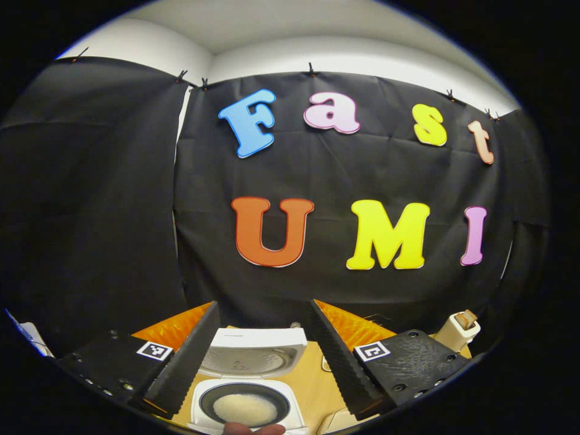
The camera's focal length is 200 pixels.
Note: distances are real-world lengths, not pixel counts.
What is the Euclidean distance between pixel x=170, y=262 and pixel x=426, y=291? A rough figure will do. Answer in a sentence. In the real scene, pixel x=170, y=262 and pixel x=426, y=291 are separated by 1108 millimeters, point to point.
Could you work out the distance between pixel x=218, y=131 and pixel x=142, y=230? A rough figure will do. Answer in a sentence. Measured point to point, pixel x=218, y=131 and pixel x=142, y=230 are 559 millimeters apart.
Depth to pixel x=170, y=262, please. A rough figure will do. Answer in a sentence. Pixel x=170, y=262 lies at roughly 681 millimeters from the camera.
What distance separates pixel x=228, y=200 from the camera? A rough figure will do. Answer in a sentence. In camera coordinates, pixel x=228, y=200 has a depth of 732 millimeters.
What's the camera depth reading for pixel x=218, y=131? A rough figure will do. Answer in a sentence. From where the picture was taken, pixel x=218, y=131 is about 710 millimeters away.
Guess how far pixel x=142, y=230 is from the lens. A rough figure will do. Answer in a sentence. Pixel x=142, y=230 has a depth from the camera of 565 millimeters.
